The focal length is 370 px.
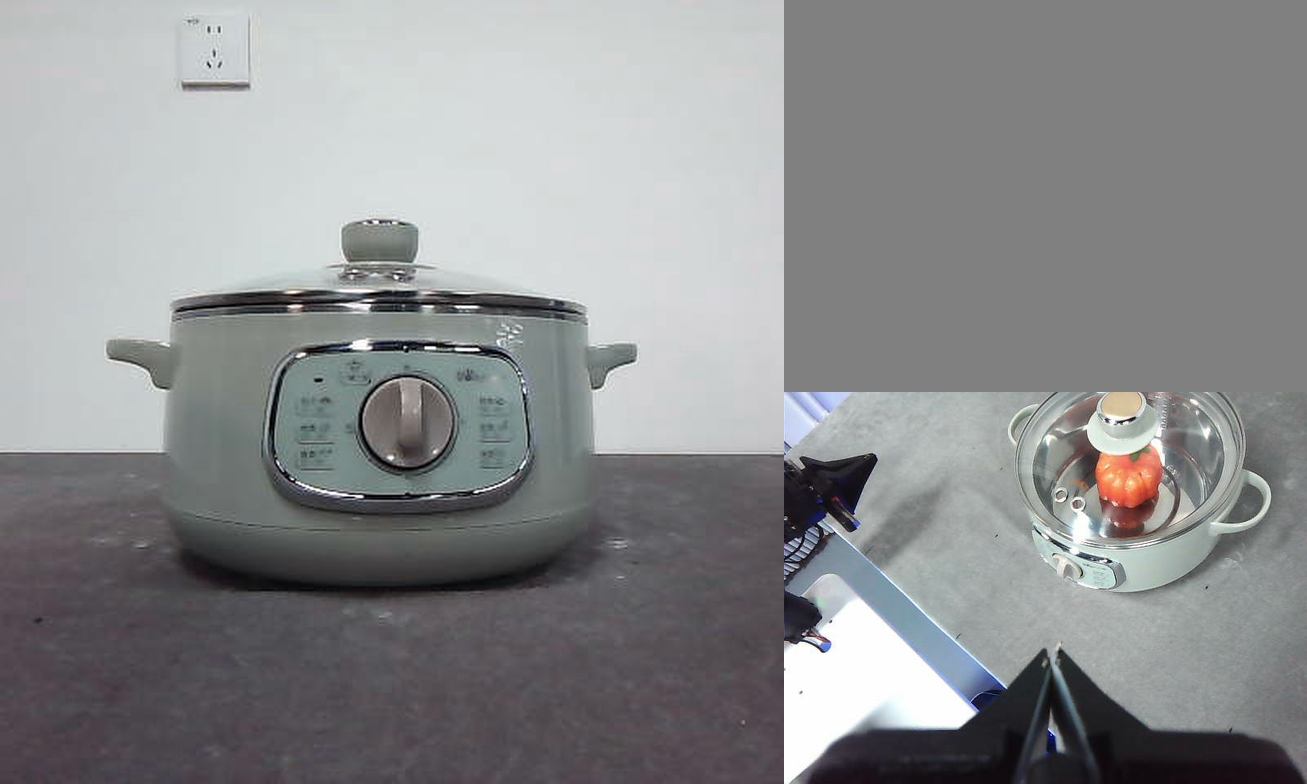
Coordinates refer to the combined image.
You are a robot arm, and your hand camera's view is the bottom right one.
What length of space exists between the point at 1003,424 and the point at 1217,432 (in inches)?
14.39

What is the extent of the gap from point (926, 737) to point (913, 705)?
506 millimetres

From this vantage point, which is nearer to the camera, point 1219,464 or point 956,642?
point 1219,464

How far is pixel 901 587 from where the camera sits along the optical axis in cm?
54.5

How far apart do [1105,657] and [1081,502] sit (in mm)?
210

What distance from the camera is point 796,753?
1.609ft

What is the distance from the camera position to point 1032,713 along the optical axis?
86mm

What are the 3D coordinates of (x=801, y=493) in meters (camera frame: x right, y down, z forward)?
(-0.288, -0.107, 0.424)

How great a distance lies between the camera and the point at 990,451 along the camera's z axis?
614 mm

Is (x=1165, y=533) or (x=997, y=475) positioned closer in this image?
(x=1165, y=533)

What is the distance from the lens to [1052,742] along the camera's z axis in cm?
20.6

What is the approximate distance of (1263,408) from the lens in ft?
1.769

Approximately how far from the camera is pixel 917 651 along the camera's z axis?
1.658ft

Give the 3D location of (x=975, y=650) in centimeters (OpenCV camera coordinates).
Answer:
(-10.1, 8.4, 48.7)

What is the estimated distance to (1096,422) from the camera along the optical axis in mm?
370

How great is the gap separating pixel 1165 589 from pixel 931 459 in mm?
447

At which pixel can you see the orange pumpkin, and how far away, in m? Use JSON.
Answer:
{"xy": [1129, 476], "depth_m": 0.419}

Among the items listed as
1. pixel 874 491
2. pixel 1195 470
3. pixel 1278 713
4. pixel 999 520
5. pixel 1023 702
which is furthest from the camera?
pixel 874 491
